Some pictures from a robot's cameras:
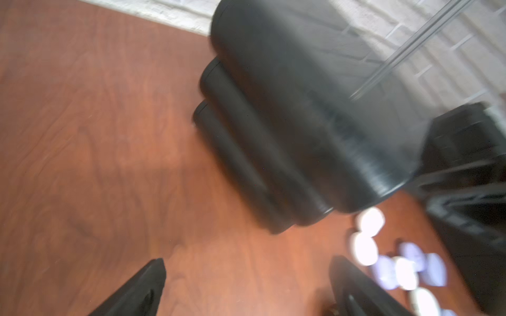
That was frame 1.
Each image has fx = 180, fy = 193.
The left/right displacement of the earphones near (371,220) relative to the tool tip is 8.9in right.
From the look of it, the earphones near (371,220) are 12.9in from the camera.
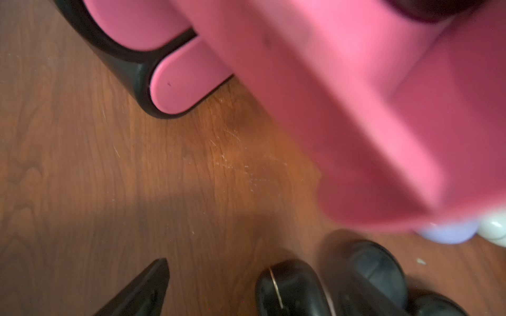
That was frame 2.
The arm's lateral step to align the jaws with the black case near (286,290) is 1.0in right.
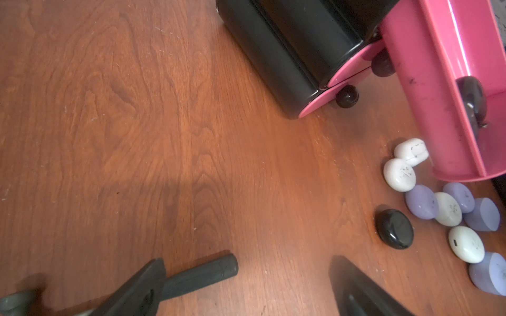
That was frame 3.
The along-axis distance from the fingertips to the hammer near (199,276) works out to 1.5in.
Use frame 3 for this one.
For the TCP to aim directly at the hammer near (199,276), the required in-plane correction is 1.8in left and 2.9in down.
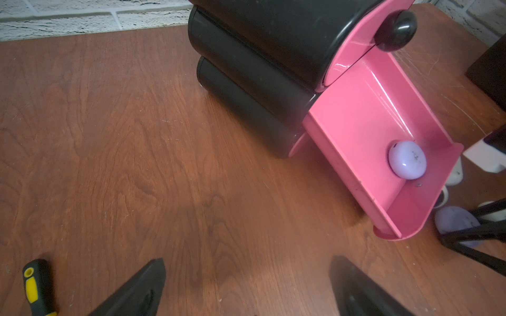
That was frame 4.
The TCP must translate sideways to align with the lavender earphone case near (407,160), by 7.9in right.
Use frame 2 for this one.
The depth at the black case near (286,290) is 4.6in.
